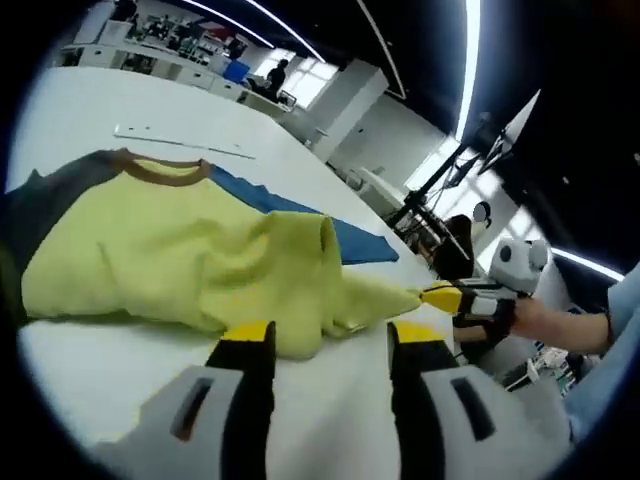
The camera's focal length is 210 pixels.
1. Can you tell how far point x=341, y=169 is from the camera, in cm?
491.3 cm
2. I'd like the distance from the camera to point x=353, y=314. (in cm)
19.3 cm
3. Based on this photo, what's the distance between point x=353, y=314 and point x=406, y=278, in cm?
28.8 cm
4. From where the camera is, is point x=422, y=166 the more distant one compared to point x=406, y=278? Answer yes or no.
yes
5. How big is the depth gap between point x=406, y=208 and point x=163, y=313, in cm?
82.1 cm
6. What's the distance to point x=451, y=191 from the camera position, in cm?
397.7 cm
